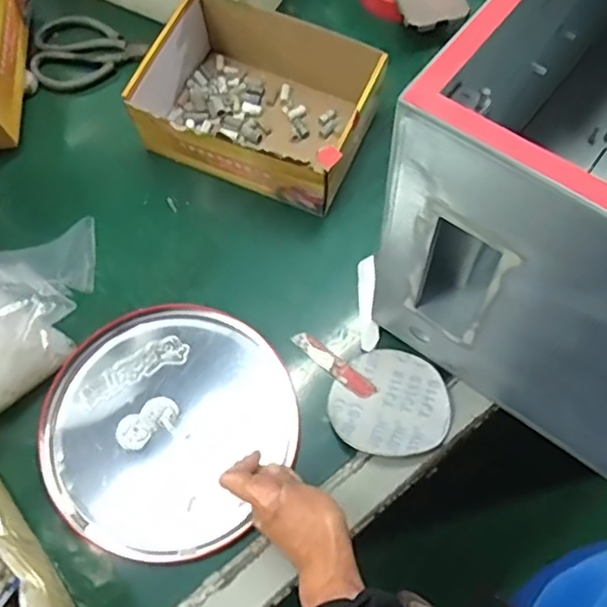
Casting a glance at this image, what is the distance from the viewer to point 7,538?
498mm

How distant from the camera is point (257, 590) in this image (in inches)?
21.47

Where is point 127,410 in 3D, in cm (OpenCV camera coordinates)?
(-17.4, 10.6, 62.3)

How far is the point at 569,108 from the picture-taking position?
73.0 centimetres

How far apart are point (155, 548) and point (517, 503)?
2.647 feet

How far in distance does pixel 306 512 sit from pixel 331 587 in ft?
0.199

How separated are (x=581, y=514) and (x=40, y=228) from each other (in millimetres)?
1015

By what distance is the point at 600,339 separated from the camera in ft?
1.356

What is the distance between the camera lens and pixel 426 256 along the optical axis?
486mm

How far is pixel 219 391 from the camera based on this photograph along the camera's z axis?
0.628 m

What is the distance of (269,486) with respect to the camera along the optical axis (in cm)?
51.0

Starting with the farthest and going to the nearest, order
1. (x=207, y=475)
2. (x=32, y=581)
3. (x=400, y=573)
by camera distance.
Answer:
(x=400, y=573)
(x=207, y=475)
(x=32, y=581)

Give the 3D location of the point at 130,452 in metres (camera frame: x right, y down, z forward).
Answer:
(-0.166, 0.143, 0.604)

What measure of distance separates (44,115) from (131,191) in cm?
14.8

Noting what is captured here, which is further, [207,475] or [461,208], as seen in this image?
[207,475]

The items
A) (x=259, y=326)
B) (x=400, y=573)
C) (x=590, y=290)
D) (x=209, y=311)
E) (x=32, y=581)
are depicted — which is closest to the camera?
(x=590, y=290)

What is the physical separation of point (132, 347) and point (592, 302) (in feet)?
1.432

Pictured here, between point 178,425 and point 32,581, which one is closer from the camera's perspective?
point 32,581

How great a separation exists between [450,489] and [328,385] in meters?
0.656

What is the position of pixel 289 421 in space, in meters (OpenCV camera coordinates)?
(-0.013, 0.114, 0.610)

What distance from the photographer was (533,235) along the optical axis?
384mm

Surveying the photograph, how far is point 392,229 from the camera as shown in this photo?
0.486 m
